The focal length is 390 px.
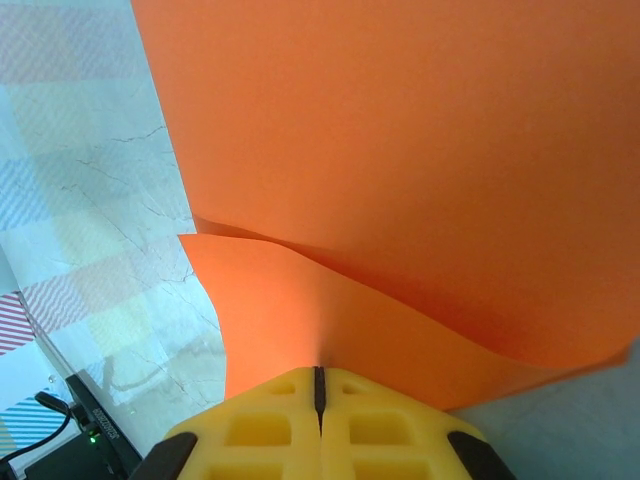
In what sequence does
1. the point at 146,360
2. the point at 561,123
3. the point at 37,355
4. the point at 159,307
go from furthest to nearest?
the point at 37,355 → the point at 146,360 → the point at 159,307 → the point at 561,123

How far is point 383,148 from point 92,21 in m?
0.102

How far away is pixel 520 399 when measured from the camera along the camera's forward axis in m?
0.060

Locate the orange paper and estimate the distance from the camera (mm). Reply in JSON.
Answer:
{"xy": [400, 150], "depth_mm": 59}

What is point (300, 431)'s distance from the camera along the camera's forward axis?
63 mm

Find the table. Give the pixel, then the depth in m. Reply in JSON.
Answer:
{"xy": [111, 200], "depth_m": 0.152}

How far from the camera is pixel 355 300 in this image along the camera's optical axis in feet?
0.252

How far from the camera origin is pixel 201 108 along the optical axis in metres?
0.090

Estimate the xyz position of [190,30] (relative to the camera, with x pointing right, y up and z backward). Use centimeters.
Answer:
(-2.7, 4.5, -8.3)

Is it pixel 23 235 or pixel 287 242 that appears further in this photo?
pixel 23 235

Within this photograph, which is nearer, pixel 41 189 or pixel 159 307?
pixel 159 307

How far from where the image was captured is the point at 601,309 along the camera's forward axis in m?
0.048

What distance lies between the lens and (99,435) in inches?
13.83

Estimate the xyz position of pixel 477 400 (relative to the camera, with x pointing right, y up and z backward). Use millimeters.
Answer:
(27, -27, -66)

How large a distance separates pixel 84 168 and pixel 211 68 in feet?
0.352

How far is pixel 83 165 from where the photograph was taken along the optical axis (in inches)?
6.31

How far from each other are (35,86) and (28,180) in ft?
0.318

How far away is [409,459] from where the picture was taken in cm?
5.7
